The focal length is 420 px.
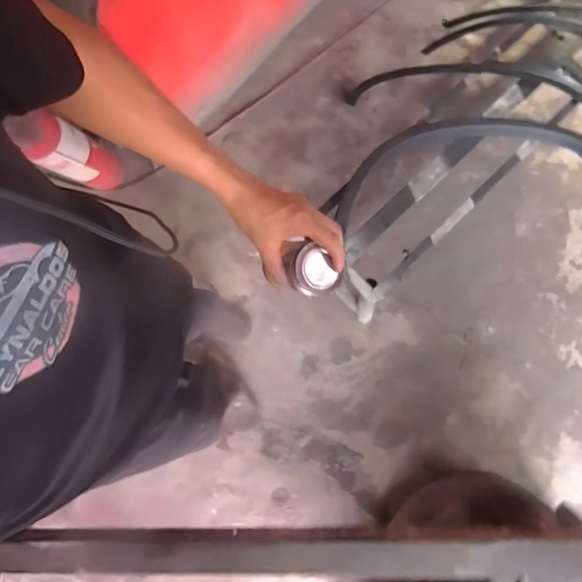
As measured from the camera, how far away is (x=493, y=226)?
1.327 m

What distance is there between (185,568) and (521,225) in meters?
1.356

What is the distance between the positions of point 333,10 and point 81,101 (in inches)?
51.78

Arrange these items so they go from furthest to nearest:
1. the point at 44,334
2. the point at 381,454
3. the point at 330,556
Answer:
the point at 381,454
the point at 330,556
the point at 44,334

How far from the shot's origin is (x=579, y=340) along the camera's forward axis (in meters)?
1.342

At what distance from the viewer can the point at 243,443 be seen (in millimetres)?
1333

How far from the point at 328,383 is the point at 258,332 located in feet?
0.887

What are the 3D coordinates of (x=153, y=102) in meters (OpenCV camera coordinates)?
(-0.137, -0.189, 0.420)

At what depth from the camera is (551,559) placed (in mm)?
309

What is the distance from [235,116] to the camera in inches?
53.63

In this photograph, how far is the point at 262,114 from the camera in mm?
1378

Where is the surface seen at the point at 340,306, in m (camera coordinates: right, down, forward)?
(0.157, 0.046, 1.315)

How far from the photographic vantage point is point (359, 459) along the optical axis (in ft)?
4.371

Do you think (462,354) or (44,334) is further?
(462,354)

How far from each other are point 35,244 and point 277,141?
125.6 cm

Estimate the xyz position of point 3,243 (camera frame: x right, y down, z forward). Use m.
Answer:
(-0.138, -0.024, 0.213)

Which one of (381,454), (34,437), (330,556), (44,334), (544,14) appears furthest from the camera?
(381,454)

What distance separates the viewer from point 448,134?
1.038 meters

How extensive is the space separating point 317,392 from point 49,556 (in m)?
0.999

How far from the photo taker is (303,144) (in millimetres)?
1389

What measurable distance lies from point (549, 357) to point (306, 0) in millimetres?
1407

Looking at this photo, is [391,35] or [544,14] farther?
[391,35]

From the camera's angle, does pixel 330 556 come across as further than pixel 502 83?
No
